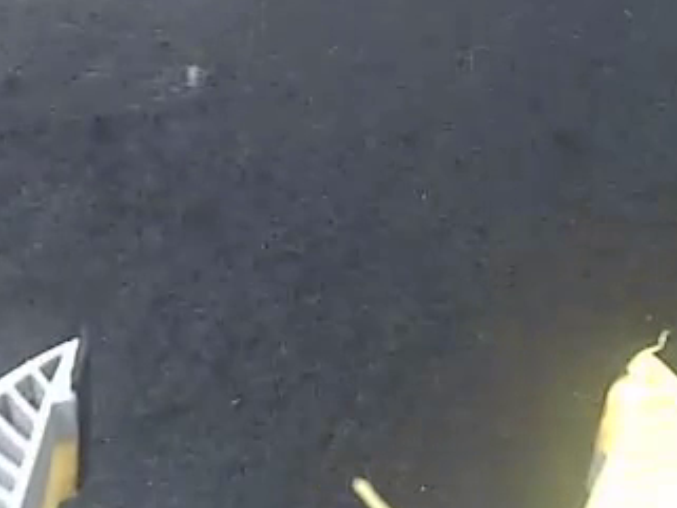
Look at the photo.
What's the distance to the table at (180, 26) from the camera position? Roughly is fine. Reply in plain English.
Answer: 30 centimeters or so.
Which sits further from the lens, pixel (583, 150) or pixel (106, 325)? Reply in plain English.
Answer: It's pixel (583, 150).
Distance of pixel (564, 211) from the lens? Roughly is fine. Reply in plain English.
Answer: I'd estimate 27 centimeters.
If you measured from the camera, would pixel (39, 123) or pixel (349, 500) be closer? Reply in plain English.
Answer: That would be pixel (349, 500).
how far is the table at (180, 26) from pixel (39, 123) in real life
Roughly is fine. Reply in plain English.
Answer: 6 centimeters
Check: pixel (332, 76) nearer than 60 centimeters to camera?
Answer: yes
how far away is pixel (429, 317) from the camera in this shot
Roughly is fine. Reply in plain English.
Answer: 24 centimeters, roughly.
